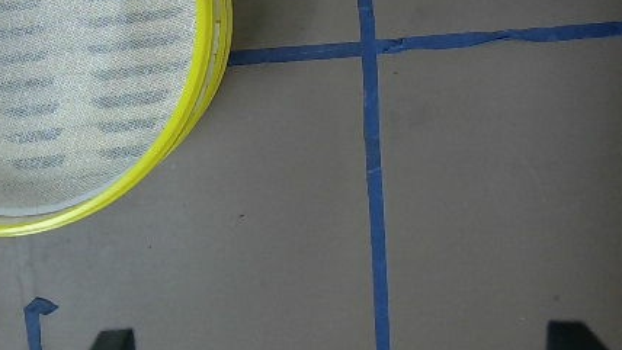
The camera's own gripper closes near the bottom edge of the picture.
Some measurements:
In image terms, is the top tray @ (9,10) left of the end effector?
Yes.
Approach-axis distance from fingertips to the top tray, please. Give it in cm. Tell me briefly.
20.2cm in the pointing direction.
To line the tool tip up with the top tray, do you move up or down in the image? Answer in a sentence.
Move up in the image.
